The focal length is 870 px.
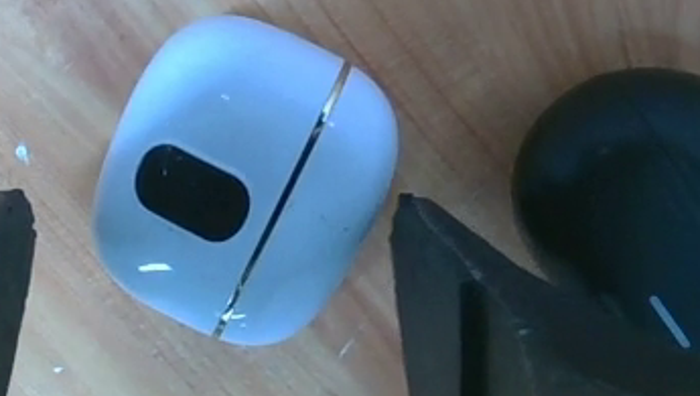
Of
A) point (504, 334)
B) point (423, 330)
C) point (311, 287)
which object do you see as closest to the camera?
point (504, 334)

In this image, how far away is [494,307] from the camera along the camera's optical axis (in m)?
0.094

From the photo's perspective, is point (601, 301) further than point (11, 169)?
No

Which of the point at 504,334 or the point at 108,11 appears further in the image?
the point at 108,11

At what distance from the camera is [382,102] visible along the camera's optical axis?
0.457 ft

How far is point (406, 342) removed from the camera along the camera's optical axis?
0.136 metres

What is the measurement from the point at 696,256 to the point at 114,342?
10.8 centimetres

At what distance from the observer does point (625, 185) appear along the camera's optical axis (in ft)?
0.436

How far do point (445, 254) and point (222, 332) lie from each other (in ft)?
0.173

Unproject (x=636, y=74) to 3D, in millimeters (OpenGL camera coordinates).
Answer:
(43, 19, -137)

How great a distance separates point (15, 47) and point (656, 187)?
0.365 ft

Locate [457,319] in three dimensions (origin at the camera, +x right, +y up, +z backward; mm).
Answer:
(12, -13, -102)

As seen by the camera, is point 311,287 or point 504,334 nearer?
point 504,334

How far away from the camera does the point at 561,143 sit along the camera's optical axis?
0.136 meters

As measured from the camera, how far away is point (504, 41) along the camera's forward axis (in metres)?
0.148

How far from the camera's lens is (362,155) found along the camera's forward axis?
13.6 cm

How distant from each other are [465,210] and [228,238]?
0.148 feet

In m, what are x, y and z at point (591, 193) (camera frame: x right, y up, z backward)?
(0.035, 0.001, -0.135)

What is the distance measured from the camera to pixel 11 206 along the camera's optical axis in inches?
5.27

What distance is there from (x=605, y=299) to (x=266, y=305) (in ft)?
0.171

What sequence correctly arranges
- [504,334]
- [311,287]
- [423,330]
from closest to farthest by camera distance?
[504,334], [423,330], [311,287]

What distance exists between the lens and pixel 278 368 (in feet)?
0.573

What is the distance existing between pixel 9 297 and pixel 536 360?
3.48 inches
